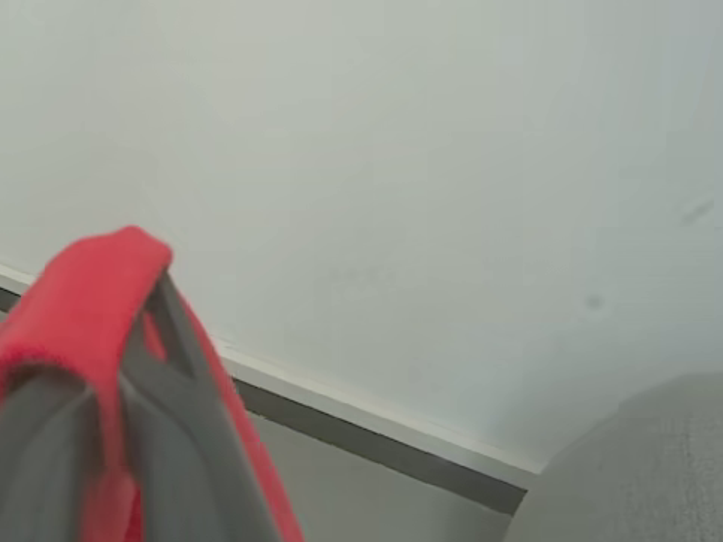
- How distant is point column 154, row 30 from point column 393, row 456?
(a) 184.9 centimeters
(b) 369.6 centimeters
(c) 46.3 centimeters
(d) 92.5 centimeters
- (c)
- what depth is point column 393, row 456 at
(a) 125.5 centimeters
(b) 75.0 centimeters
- (b)
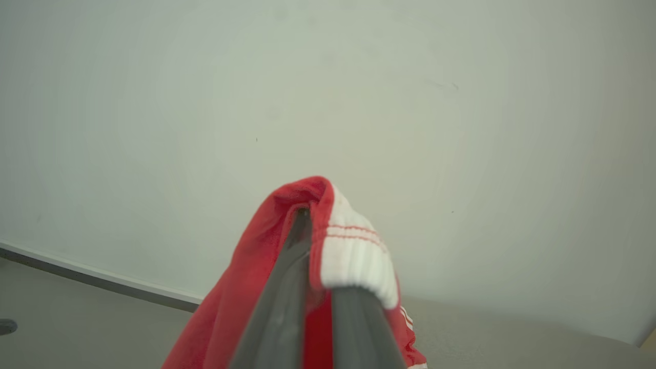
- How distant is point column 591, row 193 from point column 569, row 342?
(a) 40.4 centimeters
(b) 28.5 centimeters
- (a)
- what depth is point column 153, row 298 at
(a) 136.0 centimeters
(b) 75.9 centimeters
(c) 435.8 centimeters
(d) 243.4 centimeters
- (b)
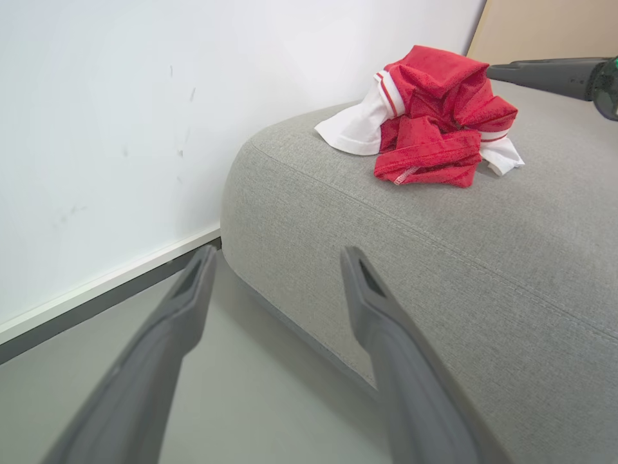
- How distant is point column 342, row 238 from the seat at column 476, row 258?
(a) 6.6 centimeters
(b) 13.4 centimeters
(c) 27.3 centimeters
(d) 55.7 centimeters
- (b)
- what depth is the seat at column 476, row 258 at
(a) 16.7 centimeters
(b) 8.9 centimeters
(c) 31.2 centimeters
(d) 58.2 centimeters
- (c)
